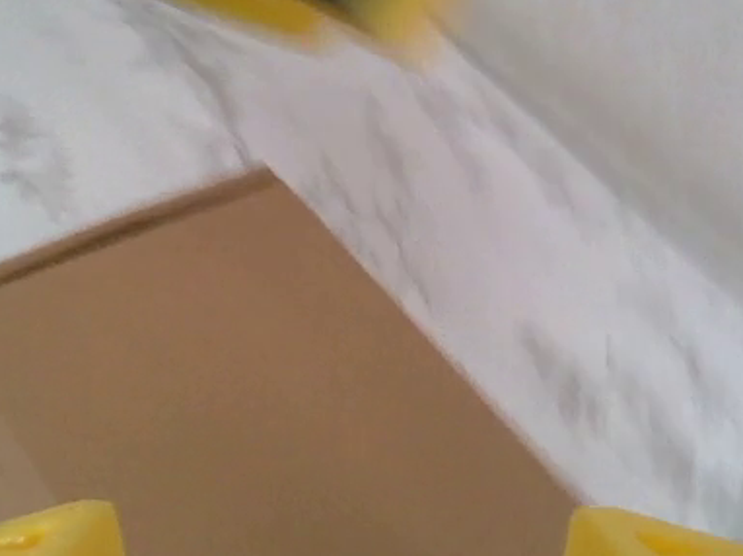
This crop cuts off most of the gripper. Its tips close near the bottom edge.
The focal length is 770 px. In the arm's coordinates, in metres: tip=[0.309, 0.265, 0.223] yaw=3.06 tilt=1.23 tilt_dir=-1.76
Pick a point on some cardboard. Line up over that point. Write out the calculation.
Cardboard: at (224, 417)
Spot straight below the gripper: below the image
Offset right in the image ≈ 0.003 m
Offset up in the image ≈ 0.115 m
Image right, in the arm's axes = (cos(yaw), sin(yaw)) = (cos(3.06), sin(3.06)) = (-0.997, 0.082)
Image up, in the arm's axes = (-sin(yaw), cos(yaw)) = (-0.082, -0.997)
Move = offset right × image right + offset up × image up = 0.003 × (-0.997, 0.082) + 0.115 × (-0.082, -0.997) = (-0.012, -0.114) m
Target = tip + move = (0.309, 0.265) + (-0.012, -0.114) = (0.297, 0.151) m
Length of the move = √((-0.012)² + (-0.114)²) = 0.115 m
Lined up already (within 0.02 m)? 0.115 ≥ 0.02, so no
